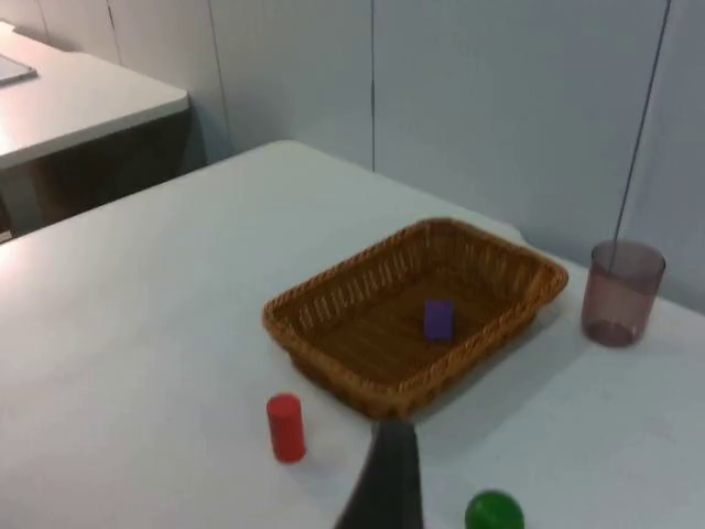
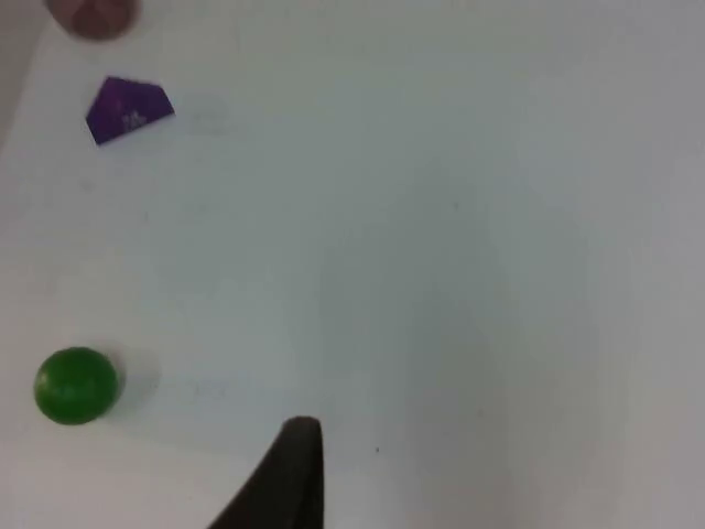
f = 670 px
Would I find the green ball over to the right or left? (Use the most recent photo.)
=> Left
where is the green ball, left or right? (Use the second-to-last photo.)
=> Right
